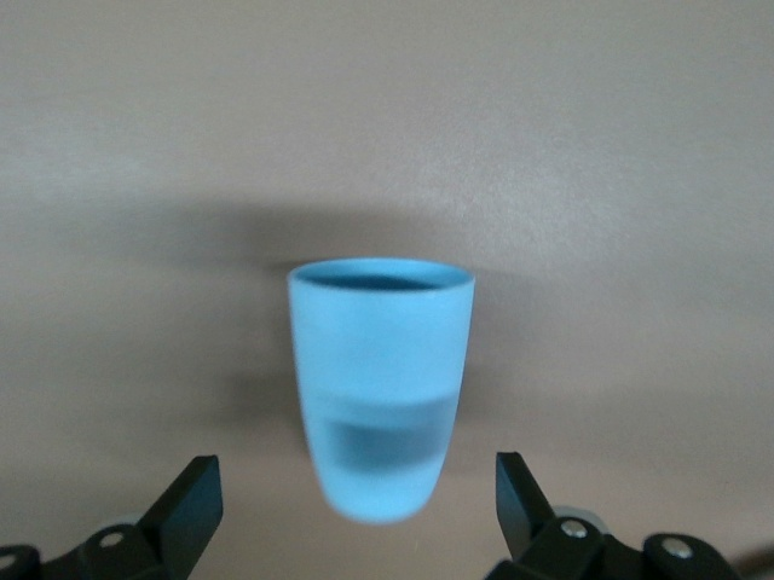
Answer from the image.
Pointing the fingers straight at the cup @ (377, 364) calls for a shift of 0.006 m right and 0.032 m up.
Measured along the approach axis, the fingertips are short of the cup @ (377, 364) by 0.011 m.
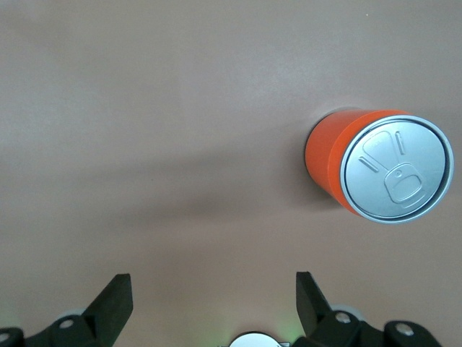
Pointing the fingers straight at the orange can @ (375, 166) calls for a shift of 0.225 m right and 0.042 m up.
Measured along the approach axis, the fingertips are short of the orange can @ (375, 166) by 0.253 m.
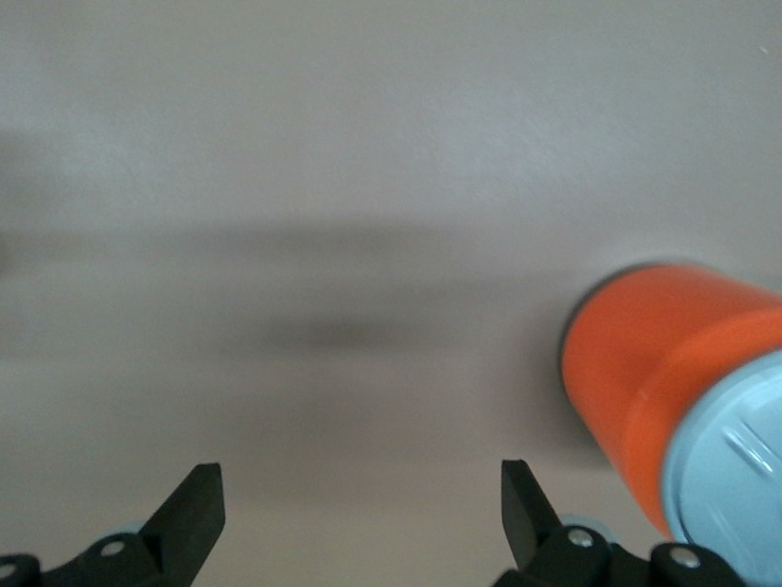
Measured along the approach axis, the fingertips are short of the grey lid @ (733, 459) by 0.090 m.
